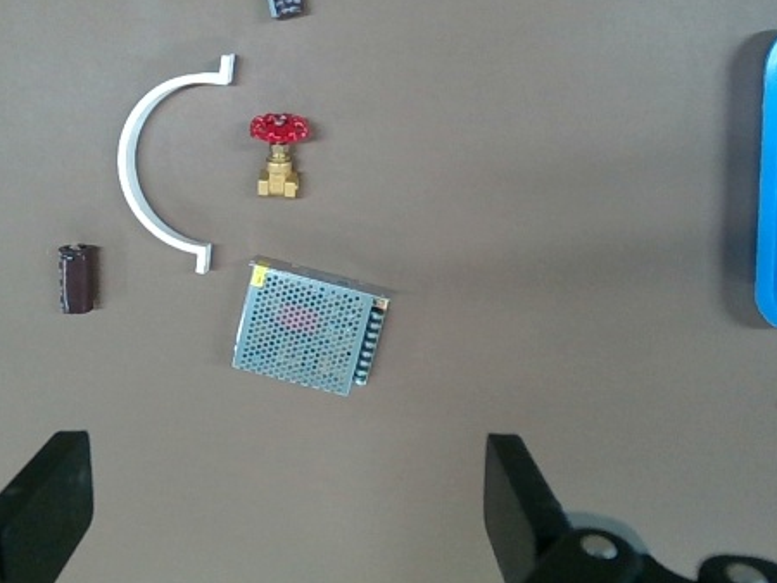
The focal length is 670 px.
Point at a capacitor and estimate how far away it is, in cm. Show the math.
Pixel: (78, 276)
Opposite edges: (78, 244), (78, 313)
Span in pixels = 313 − 244 = 69 px
True span ≈ 6.5 cm
Distance = focal length × true span ÷ span in pixels = 670 × 6.5 ÷ 69 = 63.1 cm
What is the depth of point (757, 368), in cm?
61.7
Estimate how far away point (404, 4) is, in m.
0.59
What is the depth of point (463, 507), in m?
0.66
